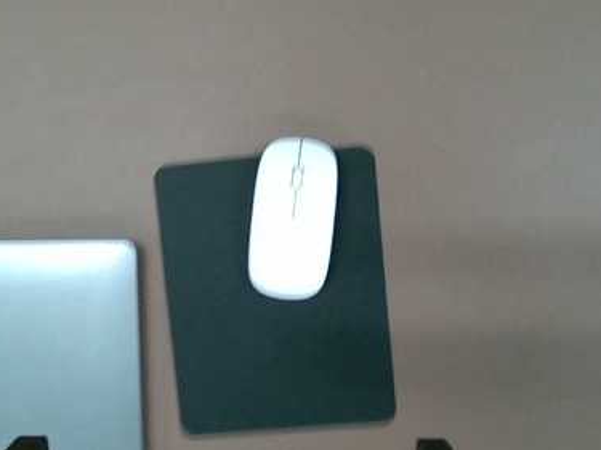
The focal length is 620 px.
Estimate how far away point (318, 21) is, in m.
0.451
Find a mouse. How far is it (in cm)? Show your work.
Location: (294, 216)
Opposite edges: (284, 300), (301, 138)
Size in pixels = sqrt((301 - 284)^2 + (300 - 138)^2) = 163 px
Real size: about 11.4 cm
Depth = focal length * real size / size in pixels = 620 * 11.4 / 163 = 43.4 cm
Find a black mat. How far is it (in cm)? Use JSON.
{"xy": [279, 365], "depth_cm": 46.8}
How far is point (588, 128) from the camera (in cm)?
44.7
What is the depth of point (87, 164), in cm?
46.5
